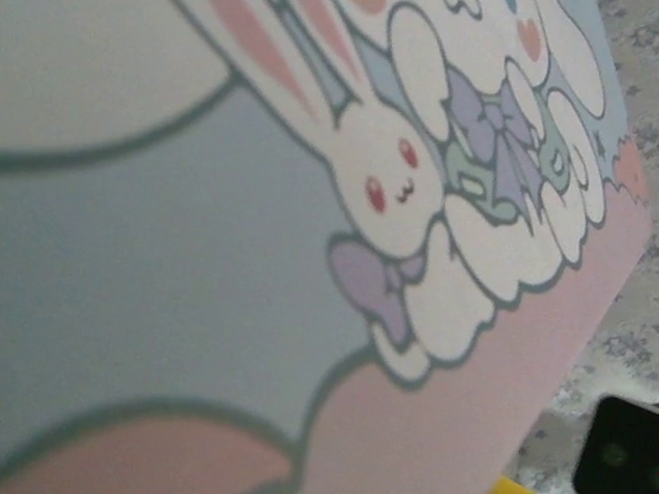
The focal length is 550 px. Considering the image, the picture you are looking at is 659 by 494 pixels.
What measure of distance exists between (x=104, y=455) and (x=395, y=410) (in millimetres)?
33

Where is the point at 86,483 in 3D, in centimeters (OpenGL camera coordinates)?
(-1.8, -1.8, -4.1)

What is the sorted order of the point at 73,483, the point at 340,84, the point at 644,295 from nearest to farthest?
the point at 73,483 → the point at 340,84 → the point at 644,295

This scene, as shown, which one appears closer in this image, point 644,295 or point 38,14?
point 38,14

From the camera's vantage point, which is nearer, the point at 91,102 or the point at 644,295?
the point at 91,102

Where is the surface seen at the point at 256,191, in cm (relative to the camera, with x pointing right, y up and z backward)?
(-0.7, 0.6, -5.5)

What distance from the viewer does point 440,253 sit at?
0.073m

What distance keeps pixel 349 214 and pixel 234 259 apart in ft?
0.053

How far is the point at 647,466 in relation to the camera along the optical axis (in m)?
0.189

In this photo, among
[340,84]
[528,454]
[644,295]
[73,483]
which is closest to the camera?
[73,483]

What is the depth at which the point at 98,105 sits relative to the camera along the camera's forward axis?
4.6 centimetres

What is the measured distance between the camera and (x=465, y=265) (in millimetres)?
76

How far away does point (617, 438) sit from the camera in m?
0.198

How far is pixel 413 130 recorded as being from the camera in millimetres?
73

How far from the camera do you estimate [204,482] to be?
0.154 ft

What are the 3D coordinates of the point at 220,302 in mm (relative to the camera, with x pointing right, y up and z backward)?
(-10, -5, -51)

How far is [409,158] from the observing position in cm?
7.1

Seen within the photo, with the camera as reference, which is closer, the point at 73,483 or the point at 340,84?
the point at 73,483

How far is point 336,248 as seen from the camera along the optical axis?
0.061 metres

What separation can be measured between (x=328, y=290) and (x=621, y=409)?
0.186 meters

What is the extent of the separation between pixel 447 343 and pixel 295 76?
0.038 meters

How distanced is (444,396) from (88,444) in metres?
0.043
